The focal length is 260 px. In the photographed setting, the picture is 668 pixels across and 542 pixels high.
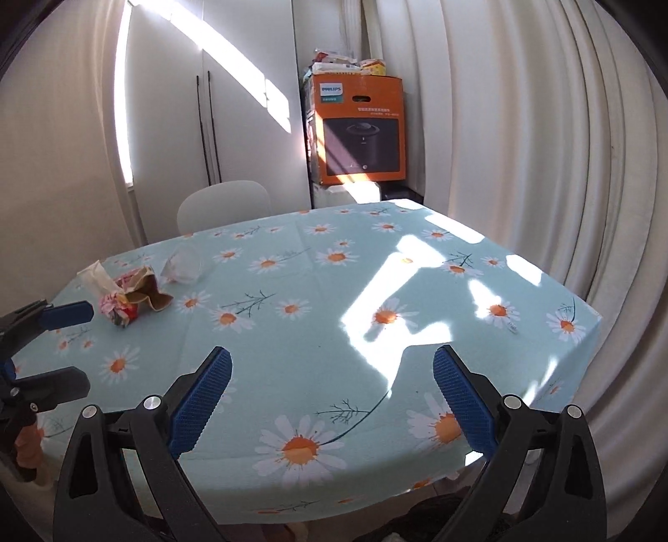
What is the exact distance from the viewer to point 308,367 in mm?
207

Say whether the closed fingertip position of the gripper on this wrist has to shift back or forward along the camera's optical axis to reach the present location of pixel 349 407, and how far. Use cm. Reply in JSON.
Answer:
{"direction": "forward", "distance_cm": 4.0}

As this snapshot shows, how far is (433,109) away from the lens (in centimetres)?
84.4

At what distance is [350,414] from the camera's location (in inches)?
6.48

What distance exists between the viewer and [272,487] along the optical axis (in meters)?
0.12

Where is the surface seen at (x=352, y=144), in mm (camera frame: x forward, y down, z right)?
(1031, -599, 109)

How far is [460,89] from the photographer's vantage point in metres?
0.63

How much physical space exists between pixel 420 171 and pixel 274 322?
1162mm

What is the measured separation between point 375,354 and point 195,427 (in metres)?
0.17

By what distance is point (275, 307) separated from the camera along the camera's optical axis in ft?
0.94

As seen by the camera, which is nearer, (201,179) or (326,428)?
(326,428)

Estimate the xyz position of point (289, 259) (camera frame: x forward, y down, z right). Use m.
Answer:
(0.395, -0.029, -0.059)

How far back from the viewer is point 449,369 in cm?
9.3

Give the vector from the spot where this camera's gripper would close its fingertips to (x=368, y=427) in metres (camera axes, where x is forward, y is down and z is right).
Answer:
(0.024, 0.066, 0.027)

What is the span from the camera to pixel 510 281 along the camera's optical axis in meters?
0.29

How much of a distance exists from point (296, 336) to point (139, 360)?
18.0cm

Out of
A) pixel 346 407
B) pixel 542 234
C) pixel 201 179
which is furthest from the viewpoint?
pixel 201 179

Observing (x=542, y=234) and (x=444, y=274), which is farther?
(x=542, y=234)

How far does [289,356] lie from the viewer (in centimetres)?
22.0

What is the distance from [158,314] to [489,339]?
15.48 inches

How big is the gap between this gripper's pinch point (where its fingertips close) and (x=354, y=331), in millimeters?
117

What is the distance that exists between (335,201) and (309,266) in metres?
0.81

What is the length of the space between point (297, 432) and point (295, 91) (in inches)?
56.18

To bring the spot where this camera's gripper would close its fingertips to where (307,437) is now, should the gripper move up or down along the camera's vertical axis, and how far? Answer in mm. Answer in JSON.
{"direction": "down", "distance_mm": 72}

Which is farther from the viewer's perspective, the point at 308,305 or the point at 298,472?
the point at 308,305

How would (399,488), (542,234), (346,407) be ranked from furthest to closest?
1. (542,234)
2. (346,407)
3. (399,488)

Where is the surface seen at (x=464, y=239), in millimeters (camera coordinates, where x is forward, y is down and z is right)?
(414, -70, 246)
